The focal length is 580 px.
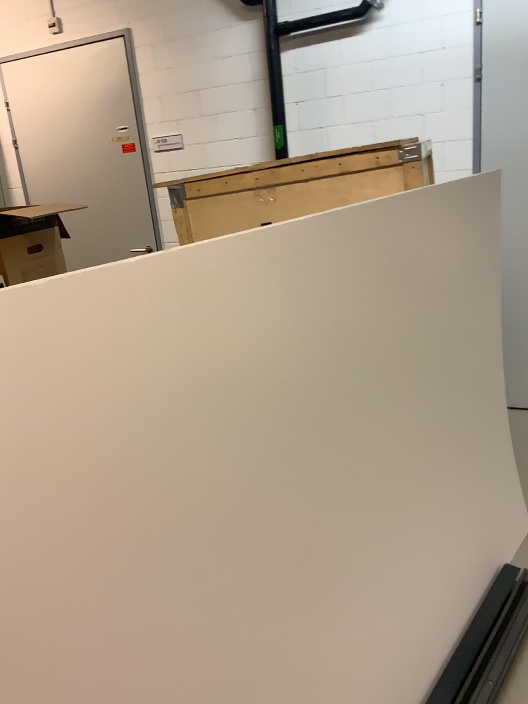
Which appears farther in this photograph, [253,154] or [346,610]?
[253,154]

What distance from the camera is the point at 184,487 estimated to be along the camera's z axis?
1.11m

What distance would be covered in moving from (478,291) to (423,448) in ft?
2.02

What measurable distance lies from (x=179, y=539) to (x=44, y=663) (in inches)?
11.6

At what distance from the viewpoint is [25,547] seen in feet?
2.89

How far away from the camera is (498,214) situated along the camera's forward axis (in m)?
2.23

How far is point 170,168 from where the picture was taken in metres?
3.74

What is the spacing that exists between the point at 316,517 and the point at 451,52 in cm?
255

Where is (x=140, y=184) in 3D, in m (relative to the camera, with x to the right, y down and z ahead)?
(-0.81, -1.05, 3.84)

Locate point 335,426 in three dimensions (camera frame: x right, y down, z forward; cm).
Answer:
(18, 20, 145)

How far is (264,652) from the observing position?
1.25m

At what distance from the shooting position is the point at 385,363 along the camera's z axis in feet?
5.25

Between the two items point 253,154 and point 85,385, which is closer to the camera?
point 85,385

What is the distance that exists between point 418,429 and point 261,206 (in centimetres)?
85

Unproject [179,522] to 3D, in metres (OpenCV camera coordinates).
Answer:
(-0.16, 0.34, 1.10)

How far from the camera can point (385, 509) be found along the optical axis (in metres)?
1.62

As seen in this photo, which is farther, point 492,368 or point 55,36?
point 55,36

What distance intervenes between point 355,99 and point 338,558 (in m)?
2.55

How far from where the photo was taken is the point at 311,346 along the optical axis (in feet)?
4.47

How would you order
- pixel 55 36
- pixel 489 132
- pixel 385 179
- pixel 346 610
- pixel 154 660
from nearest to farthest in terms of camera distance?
pixel 154 660, pixel 346 610, pixel 385 179, pixel 489 132, pixel 55 36

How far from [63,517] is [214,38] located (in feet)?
10.5

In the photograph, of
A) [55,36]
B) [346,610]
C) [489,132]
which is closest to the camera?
[346,610]

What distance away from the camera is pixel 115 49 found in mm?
3613
